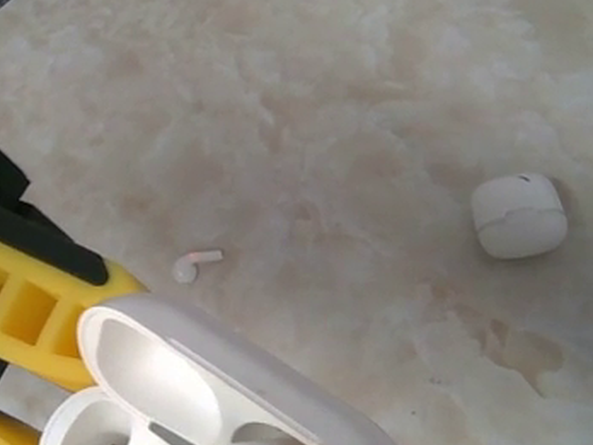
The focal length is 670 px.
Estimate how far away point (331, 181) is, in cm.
42.0
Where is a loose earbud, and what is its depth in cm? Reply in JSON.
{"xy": [195, 263], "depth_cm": 42.0}
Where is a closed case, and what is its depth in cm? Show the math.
Position in the image: (518, 215)
Endpoints: (474, 227), (562, 205)
Size in pixels = sqrt((562 - 474)^2 + (227 - 205)^2) = 91 px
Actual size ≈ 4.6 cm
Depth = focal length * actual size / size in pixels = 670 * 4.6 / 91 = 33.9 cm
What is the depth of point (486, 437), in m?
0.330
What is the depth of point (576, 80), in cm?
40.2
